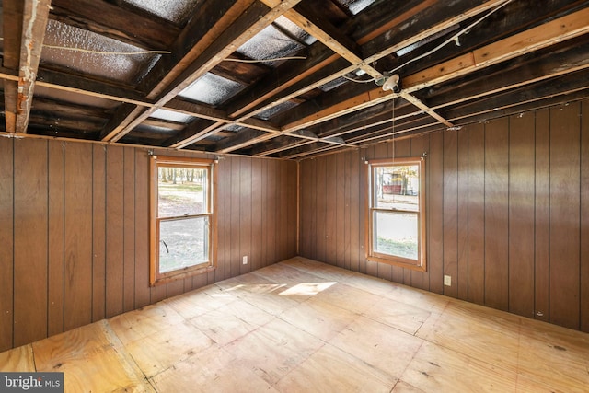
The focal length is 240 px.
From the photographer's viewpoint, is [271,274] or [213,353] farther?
[271,274]

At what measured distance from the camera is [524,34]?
1.32 meters

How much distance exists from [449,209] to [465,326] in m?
1.37

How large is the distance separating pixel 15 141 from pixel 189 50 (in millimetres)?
2335

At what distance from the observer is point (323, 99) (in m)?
2.15

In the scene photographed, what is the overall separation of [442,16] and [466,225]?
2.75m

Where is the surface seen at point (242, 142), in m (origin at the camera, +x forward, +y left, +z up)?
(2.99, 0.64, 0.66)

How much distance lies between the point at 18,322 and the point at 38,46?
2.65m

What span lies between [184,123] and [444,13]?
94.4 inches

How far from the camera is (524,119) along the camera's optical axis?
2.67m

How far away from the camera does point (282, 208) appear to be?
15.4 ft

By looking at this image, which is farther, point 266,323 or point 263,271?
point 263,271

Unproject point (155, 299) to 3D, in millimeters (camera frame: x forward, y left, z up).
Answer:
(3078, 1758, -1299)

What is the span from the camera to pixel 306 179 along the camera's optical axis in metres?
4.82

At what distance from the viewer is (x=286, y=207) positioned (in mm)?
4773

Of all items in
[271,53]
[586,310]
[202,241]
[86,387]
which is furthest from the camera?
[202,241]

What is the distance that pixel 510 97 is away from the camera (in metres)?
2.26

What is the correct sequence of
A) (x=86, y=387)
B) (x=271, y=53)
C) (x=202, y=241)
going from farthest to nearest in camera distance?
(x=202, y=241) > (x=86, y=387) > (x=271, y=53)

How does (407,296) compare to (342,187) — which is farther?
(342,187)

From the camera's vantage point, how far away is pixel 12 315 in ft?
7.32

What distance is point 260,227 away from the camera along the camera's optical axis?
4.33 m

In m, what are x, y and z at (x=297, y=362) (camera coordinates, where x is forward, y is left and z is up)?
(2.05, -0.03, -1.39)

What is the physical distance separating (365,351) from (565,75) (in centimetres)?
284
